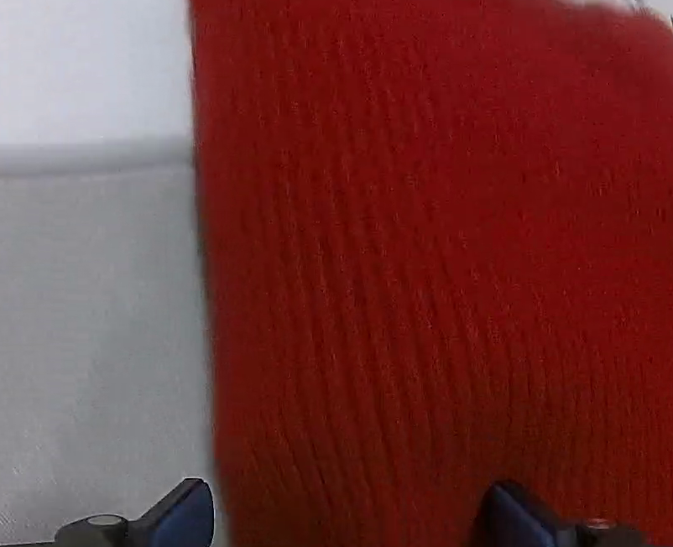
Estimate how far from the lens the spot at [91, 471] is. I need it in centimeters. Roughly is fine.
19 centimeters

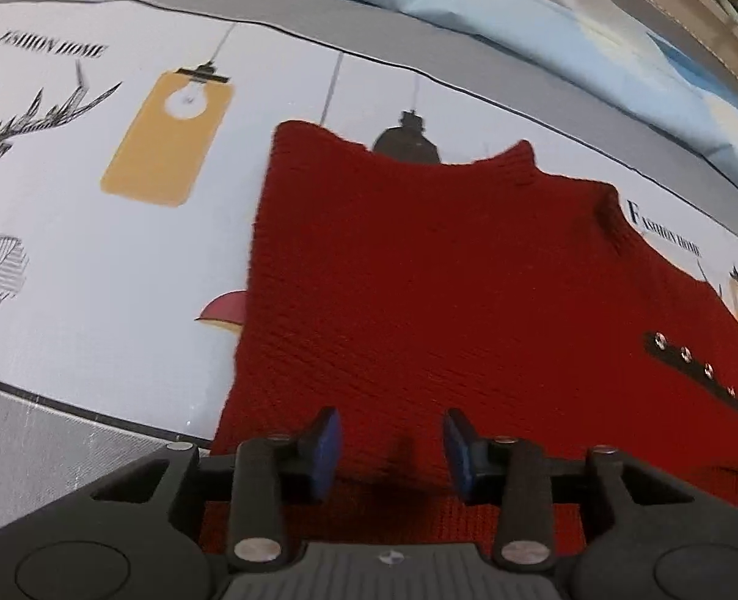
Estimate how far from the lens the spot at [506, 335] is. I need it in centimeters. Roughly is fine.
25 centimeters

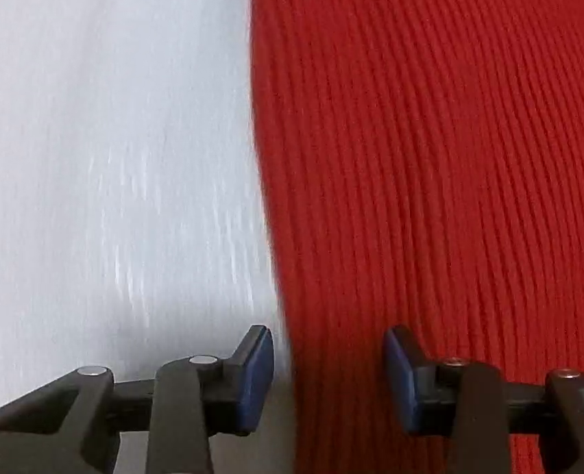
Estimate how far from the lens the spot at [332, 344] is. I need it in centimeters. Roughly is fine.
16 centimeters

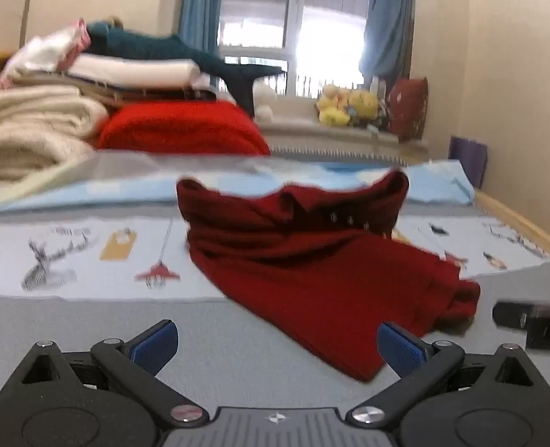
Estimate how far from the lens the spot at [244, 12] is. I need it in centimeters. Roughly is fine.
190 centimeters

